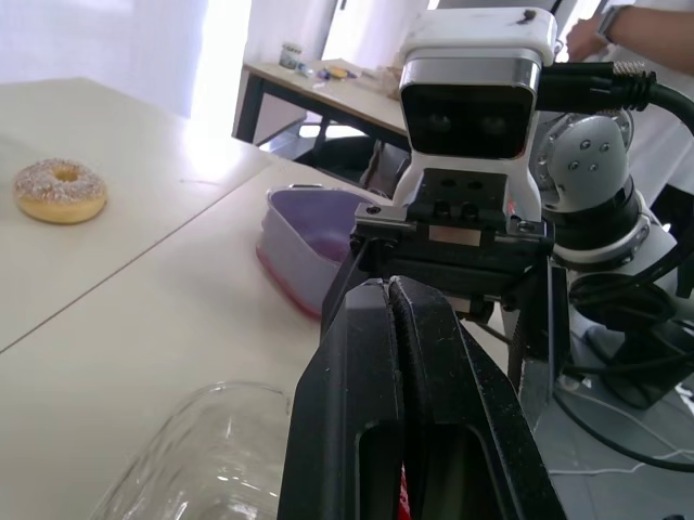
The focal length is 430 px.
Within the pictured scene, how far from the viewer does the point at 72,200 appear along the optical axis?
1.303 feet

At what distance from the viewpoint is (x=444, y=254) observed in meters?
0.158

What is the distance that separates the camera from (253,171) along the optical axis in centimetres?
65.6

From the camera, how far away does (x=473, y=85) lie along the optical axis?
0.402ft

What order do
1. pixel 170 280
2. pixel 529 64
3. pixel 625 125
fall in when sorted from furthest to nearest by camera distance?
pixel 170 280
pixel 625 125
pixel 529 64

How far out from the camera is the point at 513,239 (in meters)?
0.148

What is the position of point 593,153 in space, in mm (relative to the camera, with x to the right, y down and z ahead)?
(125, -55, 215)

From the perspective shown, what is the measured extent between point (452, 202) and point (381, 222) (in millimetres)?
27

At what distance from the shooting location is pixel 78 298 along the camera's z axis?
33.5 centimetres

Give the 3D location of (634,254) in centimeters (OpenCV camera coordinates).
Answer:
(18.2, -0.4, 26.7)

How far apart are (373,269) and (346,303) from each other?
87 mm

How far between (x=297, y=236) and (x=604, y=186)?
0.239 meters

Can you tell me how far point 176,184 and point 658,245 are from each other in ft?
1.649

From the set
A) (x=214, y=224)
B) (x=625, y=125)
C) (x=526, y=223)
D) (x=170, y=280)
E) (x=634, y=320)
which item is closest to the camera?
(x=526, y=223)

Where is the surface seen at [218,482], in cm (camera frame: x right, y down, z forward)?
(-7.5, 13.0, 24.7)

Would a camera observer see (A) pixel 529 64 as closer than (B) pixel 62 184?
Yes

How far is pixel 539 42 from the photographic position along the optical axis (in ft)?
0.387

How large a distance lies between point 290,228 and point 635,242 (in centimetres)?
26.4

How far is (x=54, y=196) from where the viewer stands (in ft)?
1.275

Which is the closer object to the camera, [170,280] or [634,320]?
[634,320]

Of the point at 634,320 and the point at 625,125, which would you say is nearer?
the point at 625,125

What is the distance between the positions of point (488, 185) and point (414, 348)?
10.3cm

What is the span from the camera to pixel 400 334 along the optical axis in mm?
72
